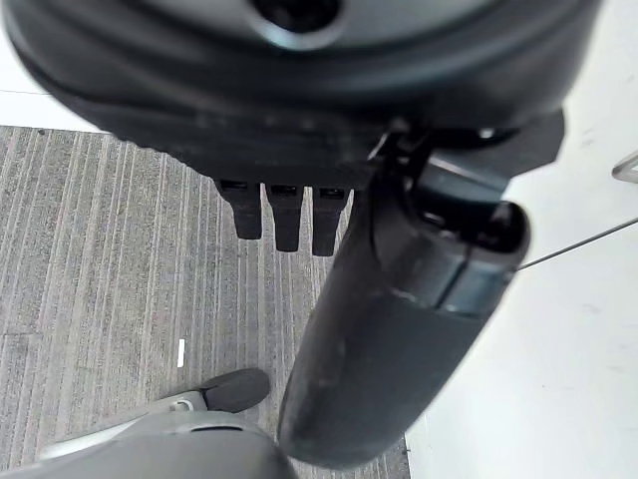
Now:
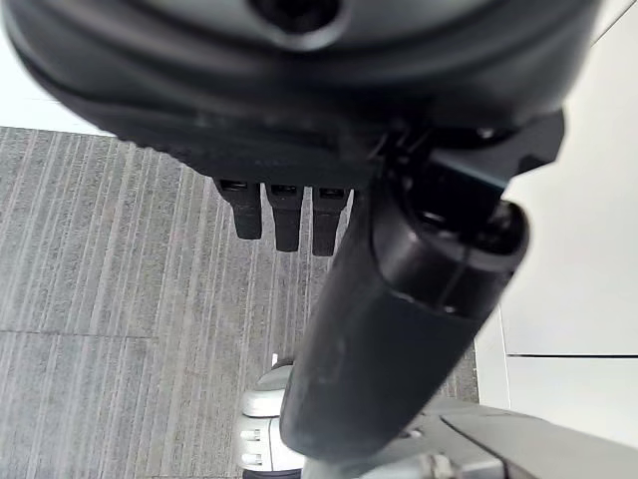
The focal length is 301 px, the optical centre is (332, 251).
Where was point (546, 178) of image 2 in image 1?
hidden
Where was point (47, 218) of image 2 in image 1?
out of view
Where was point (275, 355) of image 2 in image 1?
[182, 341]
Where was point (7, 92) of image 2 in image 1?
out of view
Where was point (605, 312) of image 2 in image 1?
hidden
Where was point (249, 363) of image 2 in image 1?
[152, 352]
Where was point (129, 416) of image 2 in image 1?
[10, 421]
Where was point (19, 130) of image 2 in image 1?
out of view
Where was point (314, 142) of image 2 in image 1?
on the gripper
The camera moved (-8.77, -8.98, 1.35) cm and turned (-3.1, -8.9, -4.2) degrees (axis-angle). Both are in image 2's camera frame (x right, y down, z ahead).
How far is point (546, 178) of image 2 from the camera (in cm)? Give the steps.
Match in image 1: hidden, so can't triangulate
Depth: about 48.6 cm
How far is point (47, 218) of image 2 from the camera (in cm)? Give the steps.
Match in image 1: out of view, so can't triangulate
Depth: about 61.8 cm
